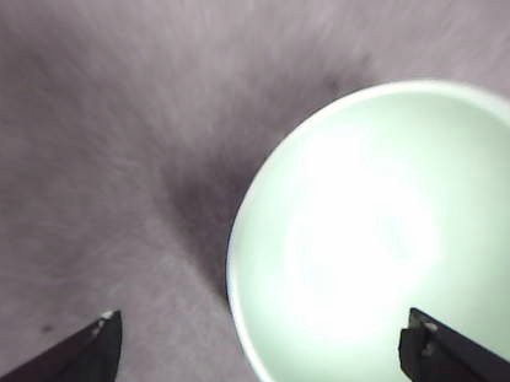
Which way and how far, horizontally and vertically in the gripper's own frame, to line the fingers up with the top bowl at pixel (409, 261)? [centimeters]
Right by 7.7 cm, down by 5.2 cm
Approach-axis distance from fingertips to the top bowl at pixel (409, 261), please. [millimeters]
151 mm
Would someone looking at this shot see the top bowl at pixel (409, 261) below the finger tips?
No
